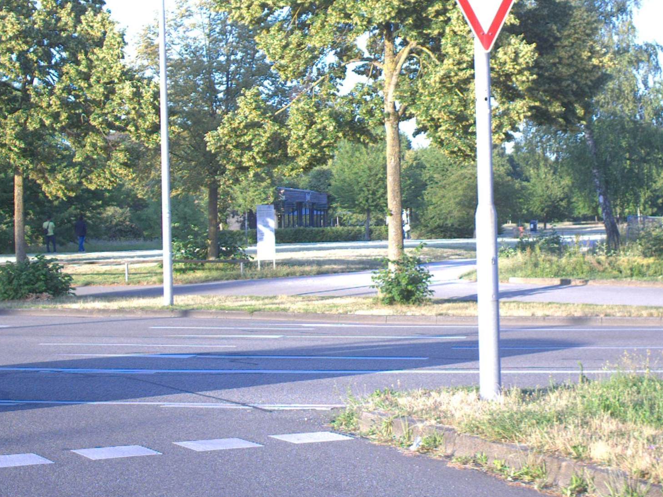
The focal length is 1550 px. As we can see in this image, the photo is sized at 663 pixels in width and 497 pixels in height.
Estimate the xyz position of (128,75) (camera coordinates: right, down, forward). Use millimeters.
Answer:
(-4529, -3820, 34529)

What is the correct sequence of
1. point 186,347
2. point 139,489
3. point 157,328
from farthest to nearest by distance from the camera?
point 157,328, point 186,347, point 139,489

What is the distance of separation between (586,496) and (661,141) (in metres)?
51.4

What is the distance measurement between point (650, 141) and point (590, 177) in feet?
8.49

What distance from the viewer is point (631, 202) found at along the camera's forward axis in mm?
59188

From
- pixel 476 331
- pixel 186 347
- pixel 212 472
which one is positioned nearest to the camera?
pixel 212 472

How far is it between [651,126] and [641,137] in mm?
541

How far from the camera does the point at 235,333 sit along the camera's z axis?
25281 mm

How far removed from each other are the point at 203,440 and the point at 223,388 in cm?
416

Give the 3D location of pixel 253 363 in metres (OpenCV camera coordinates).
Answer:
(-0.95, 1.39, 18.95)

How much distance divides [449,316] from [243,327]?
3781 millimetres

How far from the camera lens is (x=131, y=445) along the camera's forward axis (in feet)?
36.4

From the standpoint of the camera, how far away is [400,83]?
31243 millimetres

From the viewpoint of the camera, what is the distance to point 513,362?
1888 centimetres

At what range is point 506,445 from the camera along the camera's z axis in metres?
9.81

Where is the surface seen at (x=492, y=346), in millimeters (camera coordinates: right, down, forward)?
(2262, 1367, 21912)

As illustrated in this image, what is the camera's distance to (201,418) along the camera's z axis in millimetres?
12643

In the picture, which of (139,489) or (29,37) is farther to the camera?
(29,37)

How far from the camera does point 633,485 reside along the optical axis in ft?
27.5

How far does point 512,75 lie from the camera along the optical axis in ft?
93.4

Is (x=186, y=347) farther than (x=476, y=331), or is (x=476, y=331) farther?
(x=476, y=331)

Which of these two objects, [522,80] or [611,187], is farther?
[611,187]

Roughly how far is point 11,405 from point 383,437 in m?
4.20
